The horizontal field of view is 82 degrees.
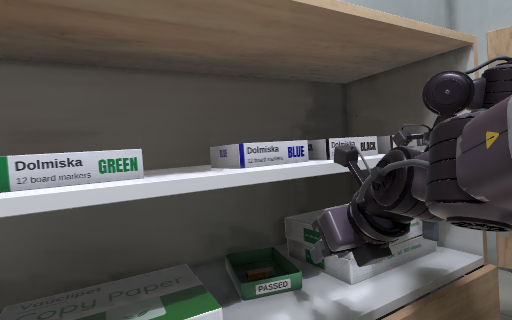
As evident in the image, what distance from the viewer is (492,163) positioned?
17.7 centimetres

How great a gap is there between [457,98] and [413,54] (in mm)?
340

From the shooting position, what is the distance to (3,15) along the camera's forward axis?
400 mm

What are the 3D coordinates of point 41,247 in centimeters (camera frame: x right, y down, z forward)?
(-42.2, 17.2, 58.2)

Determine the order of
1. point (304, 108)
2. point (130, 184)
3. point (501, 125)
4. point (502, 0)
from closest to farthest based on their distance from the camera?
point (501, 125) < point (130, 184) < point (304, 108) < point (502, 0)

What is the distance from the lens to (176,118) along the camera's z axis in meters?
0.715

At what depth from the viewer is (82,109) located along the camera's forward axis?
61.8 centimetres

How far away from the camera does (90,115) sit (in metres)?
0.625

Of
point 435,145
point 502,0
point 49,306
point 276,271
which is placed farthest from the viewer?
point 502,0

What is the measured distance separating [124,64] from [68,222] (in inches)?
13.79

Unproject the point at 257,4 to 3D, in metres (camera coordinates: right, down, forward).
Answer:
(0.002, -0.220, 0.419)

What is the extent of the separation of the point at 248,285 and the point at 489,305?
1.773 feet

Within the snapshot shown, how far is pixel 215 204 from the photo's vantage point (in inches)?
30.01

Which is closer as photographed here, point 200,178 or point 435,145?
point 435,145

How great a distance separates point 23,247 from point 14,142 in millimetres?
202

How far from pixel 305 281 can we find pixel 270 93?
19.89 inches

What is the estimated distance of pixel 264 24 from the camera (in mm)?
486

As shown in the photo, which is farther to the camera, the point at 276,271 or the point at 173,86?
the point at 173,86

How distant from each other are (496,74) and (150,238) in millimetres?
706

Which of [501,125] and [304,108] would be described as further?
[304,108]

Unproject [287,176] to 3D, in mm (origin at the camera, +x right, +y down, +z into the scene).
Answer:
(45, 24, 423)

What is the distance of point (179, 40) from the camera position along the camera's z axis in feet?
1.734

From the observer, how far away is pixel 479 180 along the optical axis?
0.619 ft
